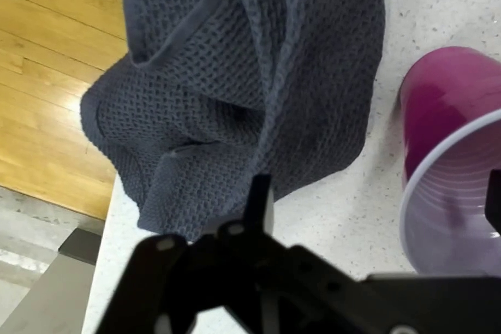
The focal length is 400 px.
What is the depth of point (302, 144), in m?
0.215
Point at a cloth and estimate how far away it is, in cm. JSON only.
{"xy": [230, 101], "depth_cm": 20.3}
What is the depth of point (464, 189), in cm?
19.9
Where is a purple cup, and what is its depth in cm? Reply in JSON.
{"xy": [470, 123], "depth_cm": 12.7}
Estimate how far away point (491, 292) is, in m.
0.087
